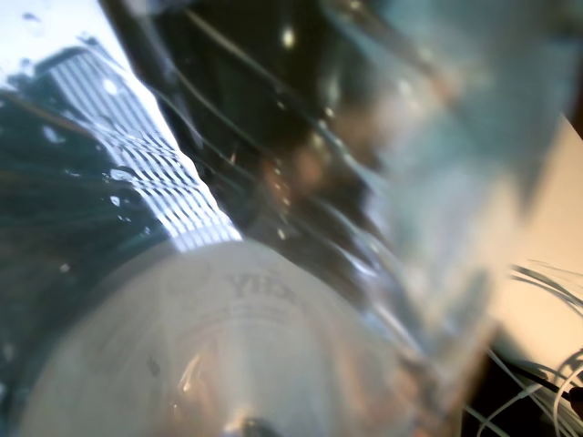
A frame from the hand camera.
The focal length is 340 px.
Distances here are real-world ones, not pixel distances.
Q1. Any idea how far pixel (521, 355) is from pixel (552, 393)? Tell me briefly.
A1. Roughly 3.4 centimeters.

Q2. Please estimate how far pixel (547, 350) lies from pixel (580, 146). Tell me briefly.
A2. About 16.4 centimeters apart.

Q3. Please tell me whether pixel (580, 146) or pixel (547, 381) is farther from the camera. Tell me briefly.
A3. Pixel (547, 381).

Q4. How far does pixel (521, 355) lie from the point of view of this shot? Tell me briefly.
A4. Roughly 28.2 centimeters from the viewpoint.

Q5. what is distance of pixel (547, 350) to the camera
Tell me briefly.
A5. Roughly 26.5 centimeters.

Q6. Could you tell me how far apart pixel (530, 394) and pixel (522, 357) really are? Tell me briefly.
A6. Looks like 3.2 centimeters.

